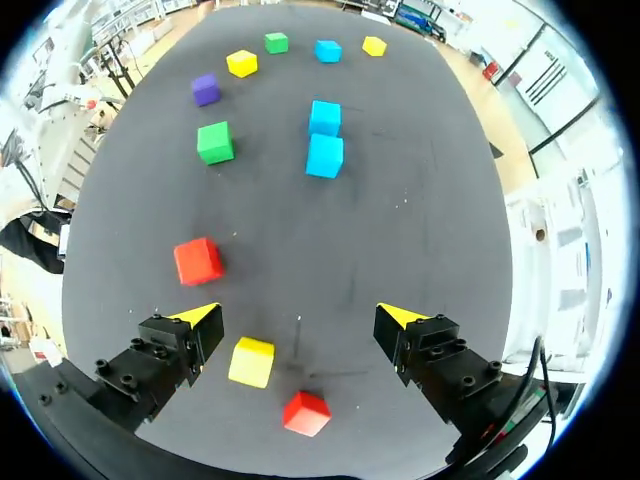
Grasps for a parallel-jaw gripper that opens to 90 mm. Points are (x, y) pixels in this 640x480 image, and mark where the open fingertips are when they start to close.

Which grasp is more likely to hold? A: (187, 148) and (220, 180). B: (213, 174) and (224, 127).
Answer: B

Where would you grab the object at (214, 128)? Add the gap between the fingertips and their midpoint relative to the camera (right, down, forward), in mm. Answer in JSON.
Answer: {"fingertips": [[195, 155], [243, 143]], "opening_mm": 53, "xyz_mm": [-91, -87, 193]}

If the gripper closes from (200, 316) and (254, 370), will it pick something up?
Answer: No

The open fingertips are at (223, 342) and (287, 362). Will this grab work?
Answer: Yes

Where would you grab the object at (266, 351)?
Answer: [[225, 348], [283, 365]]

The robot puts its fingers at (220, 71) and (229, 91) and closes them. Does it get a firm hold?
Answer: No

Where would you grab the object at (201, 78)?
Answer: [[189, 100], [227, 88]]

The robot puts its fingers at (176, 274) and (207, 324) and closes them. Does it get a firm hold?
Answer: No

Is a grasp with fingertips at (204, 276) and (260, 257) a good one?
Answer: No

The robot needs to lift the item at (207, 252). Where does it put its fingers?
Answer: [[175, 270], [235, 258]]

